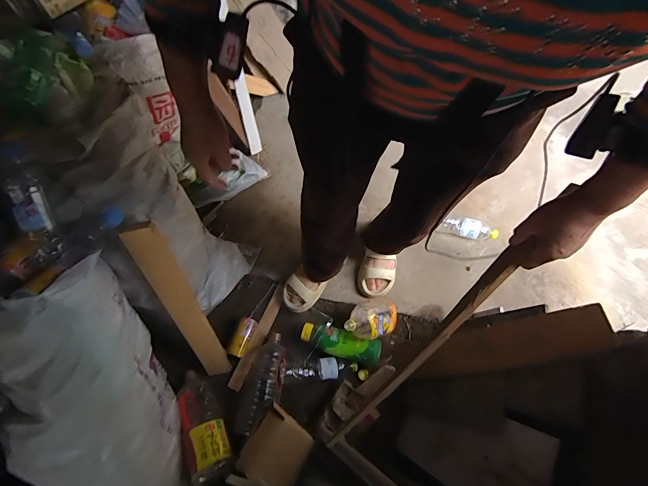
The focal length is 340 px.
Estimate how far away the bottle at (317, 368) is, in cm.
99.6
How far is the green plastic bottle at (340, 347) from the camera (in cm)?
102.9
